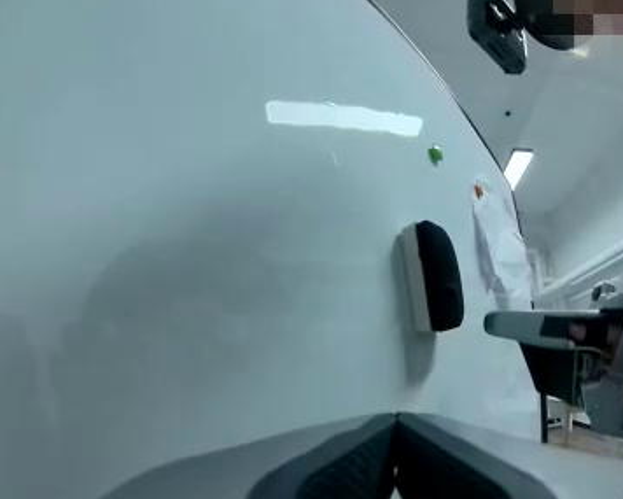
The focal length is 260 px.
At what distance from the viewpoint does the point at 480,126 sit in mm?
2574

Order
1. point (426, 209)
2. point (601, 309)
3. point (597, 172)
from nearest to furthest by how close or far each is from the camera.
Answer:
point (601, 309), point (426, 209), point (597, 172)

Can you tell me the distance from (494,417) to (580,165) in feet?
13.099

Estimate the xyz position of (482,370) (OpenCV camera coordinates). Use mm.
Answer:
(239, 175, 299)

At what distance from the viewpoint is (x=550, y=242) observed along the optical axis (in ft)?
10.273

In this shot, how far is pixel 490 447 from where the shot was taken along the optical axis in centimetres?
5.4

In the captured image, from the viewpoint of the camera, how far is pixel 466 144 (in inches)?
21.01

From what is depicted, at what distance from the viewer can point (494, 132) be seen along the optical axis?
253.7cm

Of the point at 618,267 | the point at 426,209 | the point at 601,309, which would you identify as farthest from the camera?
the point at 618,267

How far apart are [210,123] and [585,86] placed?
339.0 cm

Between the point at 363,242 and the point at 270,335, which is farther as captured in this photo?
the point at 363,242

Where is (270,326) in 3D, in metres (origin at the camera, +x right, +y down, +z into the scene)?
(-0.026, 0.047, 0.163)

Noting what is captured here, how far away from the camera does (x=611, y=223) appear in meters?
1.929

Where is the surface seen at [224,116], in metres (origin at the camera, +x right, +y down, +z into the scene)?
(-0.065, -0.095, 0.189)

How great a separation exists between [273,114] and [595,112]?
3.601 m

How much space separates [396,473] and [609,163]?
445.3 cm

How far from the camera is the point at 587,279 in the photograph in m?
2.130

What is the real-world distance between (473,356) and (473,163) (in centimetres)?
45.1

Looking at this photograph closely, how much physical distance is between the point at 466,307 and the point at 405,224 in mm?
159

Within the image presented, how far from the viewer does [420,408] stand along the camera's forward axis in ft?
0.683

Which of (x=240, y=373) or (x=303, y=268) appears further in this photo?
(x=303, y=268)

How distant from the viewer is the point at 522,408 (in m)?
0.368

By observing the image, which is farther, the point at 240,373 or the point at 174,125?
the point at 174,125
